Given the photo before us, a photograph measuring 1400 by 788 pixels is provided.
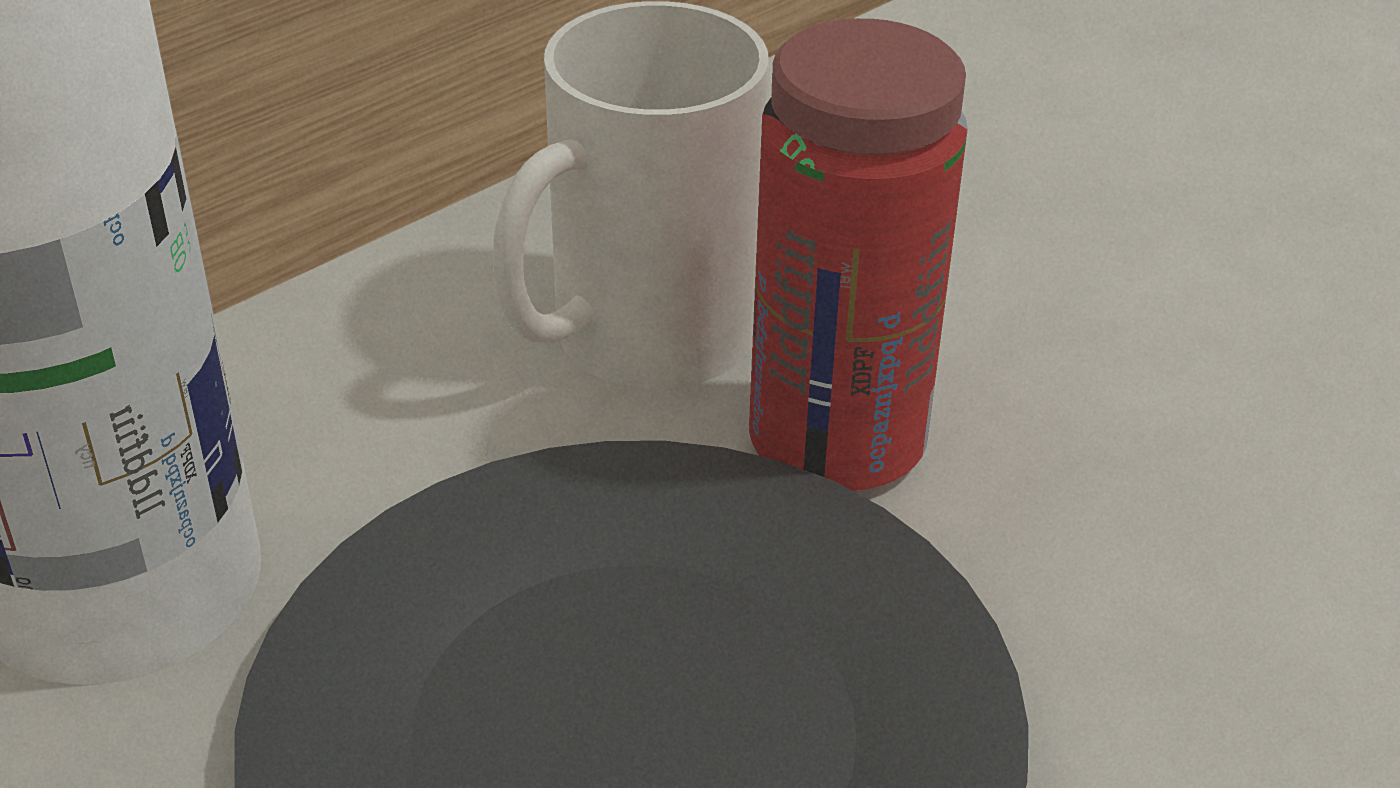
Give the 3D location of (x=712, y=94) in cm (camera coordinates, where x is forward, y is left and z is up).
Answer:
(63.3, -0.4, 10.5)

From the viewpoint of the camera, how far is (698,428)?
621mm

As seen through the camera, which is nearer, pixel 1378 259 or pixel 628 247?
pixel 628 247

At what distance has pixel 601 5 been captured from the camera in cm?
216.4

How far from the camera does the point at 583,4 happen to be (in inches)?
85.25

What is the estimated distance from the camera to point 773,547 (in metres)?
0.56

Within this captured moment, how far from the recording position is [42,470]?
0.48m

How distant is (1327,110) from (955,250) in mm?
204

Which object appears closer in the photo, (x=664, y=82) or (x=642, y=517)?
(x=642, y=517)

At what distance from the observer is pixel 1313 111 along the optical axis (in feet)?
2.58

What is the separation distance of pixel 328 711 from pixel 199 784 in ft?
0.13

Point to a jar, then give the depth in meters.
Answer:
[854,247], 0.526 meters

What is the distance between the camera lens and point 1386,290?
68.7 centimetres

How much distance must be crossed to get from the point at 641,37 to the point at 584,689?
232mm

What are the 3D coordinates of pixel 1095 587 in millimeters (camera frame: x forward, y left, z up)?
(567, -124, -61)

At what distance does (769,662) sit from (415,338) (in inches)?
7.86

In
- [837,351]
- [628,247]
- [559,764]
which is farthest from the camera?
[628,247]

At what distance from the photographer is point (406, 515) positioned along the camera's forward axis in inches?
22.32
